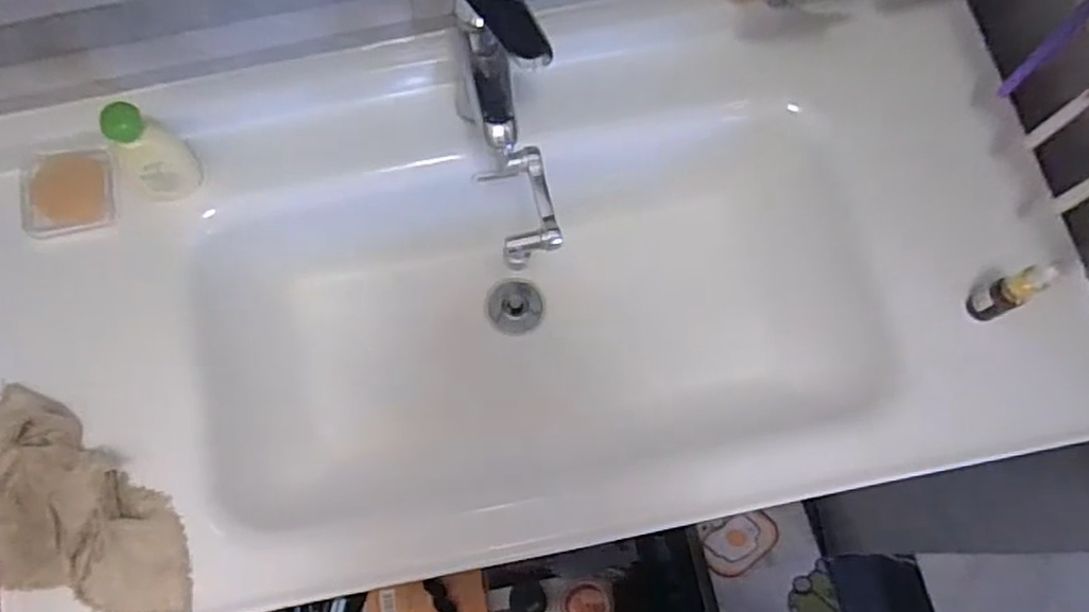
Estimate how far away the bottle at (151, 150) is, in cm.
65.3
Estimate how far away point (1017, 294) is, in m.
0.61
